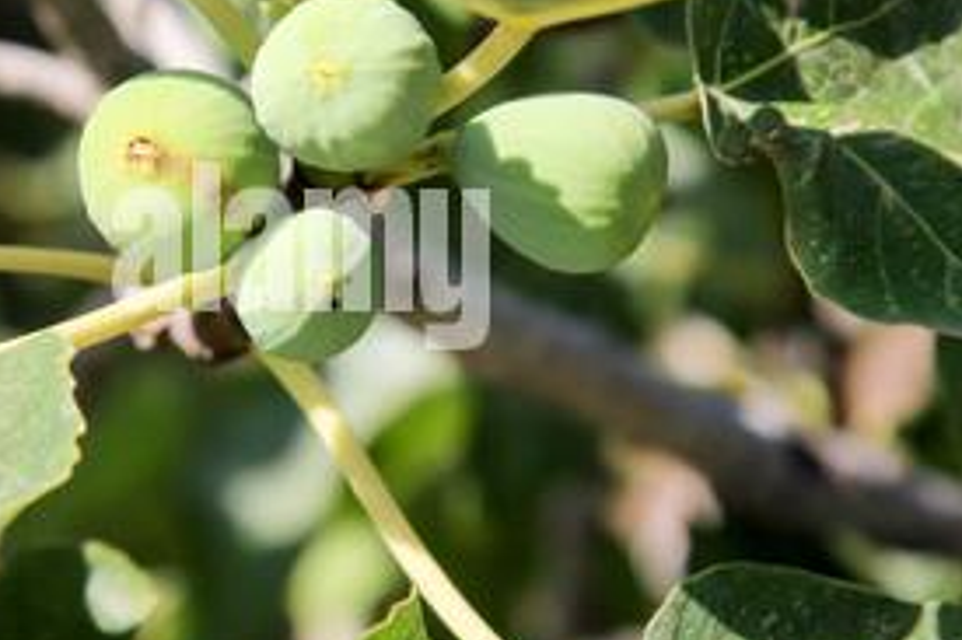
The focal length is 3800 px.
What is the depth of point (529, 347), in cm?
101.5
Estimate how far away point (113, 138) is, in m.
0.695
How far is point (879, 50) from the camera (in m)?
0.754
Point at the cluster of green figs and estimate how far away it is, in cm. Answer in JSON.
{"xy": [337, 138], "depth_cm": 68.3}
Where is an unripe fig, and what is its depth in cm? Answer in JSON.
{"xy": [568, 176], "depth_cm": 69.3}
